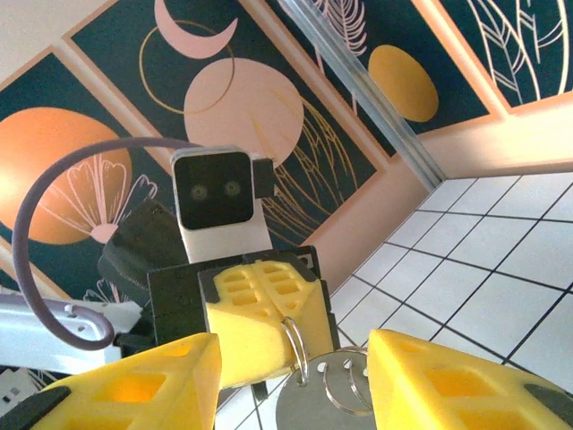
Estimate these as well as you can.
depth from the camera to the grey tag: 5 in
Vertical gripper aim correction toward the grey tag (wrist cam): down
